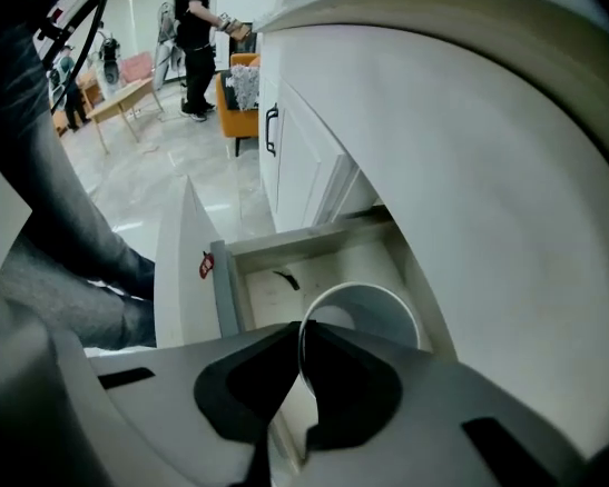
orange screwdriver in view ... No.
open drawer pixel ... (305, 240)
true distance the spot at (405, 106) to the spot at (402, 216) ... 60 millimetres.
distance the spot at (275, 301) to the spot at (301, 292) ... 32 millimetres.
